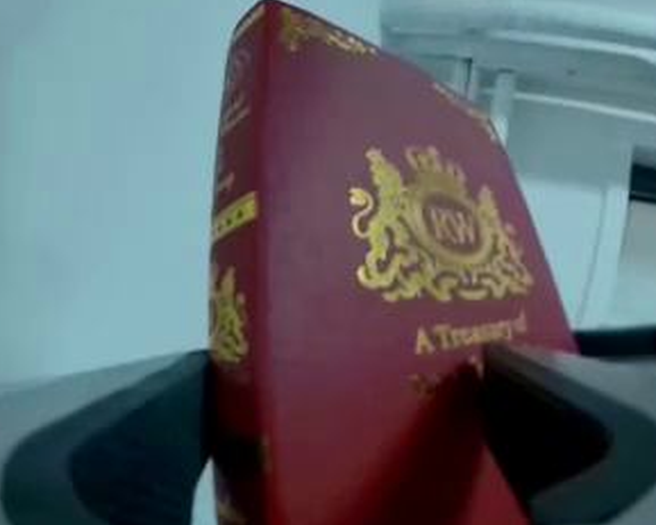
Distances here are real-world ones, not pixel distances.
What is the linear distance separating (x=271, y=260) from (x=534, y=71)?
179.1 cm

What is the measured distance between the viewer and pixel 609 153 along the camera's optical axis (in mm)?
1362

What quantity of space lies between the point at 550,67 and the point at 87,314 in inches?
73.45

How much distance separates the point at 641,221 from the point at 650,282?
1.162ft

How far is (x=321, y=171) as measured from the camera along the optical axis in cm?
9.6

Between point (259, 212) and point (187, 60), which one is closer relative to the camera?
point (259, 212)

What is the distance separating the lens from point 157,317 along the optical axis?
0.794 metres

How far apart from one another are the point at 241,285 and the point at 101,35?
66.2cm

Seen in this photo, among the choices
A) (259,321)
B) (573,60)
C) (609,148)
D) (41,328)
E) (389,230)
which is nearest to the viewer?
(259,321)

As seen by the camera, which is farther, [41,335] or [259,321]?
[41,335]

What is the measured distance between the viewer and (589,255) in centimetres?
145.6

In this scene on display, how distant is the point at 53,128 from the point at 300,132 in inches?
23.89

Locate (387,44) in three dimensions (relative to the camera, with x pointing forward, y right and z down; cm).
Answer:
(140.5, 28.4, -103.7)

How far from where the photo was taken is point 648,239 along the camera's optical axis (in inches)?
58.21

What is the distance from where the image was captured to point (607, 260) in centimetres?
142.3

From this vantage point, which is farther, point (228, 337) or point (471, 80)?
point (471, 80)

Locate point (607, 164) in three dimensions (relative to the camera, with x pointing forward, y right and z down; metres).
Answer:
(1.374, 1.409, -0.428)

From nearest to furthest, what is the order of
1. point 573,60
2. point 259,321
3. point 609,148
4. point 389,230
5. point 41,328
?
point 259,321
point 389,230
point 41,328
point 573,60
point 609,148

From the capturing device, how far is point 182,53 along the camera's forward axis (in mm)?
605

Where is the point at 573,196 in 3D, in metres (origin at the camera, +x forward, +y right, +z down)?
(1.463, 1.226, -0.282)

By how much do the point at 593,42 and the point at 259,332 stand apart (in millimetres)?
1673

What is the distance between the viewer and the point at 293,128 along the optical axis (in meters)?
0.095

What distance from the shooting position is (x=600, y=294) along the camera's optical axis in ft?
4.756
